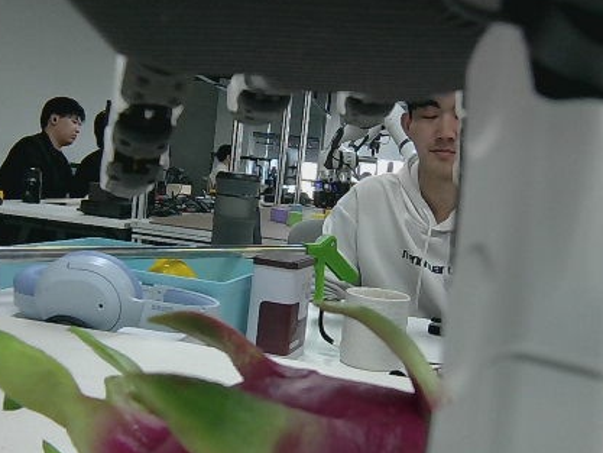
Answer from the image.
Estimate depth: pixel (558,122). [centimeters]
about 6 centimeters
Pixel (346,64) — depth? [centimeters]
about 9 centimeters
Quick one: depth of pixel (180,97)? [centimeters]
about 17 centimeters
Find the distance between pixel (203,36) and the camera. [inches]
about 3 inches
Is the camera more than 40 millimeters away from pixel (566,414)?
yes
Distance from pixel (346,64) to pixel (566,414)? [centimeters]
about 5 centimeters
